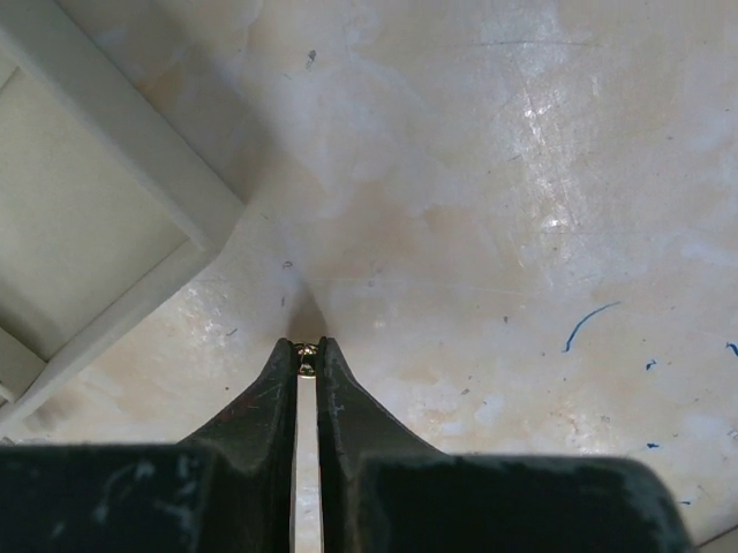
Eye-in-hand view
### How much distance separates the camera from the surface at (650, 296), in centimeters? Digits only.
15.0

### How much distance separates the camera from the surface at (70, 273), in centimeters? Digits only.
13.8

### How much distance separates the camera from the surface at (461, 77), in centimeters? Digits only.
12.0

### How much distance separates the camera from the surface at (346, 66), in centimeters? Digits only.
11.7

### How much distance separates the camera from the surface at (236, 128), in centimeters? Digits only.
12.2

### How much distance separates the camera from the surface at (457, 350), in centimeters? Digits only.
15.6

